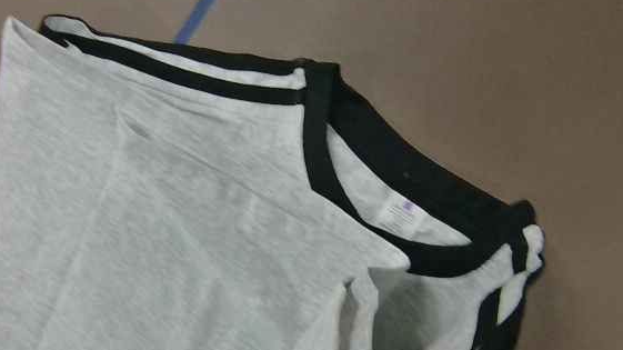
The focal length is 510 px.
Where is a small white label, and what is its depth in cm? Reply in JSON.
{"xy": [399, 216], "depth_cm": 31.4}
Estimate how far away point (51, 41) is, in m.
0.374
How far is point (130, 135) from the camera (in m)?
0.355
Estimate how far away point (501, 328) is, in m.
0.276
